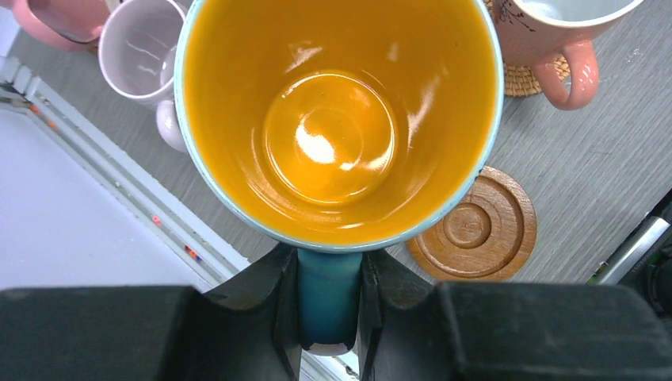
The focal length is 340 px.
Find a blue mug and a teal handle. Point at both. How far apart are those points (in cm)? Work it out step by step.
Blue mug: pixel (339, 101), depth ≈ 13.7 cm
Teal handle: pixel (327, 274), depth ≈ 10.2 cm
Offset across the image ≈ 6.1 cm
Depth offset = 13.7 - 10.2 = 3.5 cm
Total distance = sqrt(offset across the image^2 + depth offset^2) = sqrt(6.1^2 + 3.5^2) = 7.0 cm
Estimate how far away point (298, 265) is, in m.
0.107
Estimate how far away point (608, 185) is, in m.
0.276
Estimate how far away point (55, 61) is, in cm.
44.3
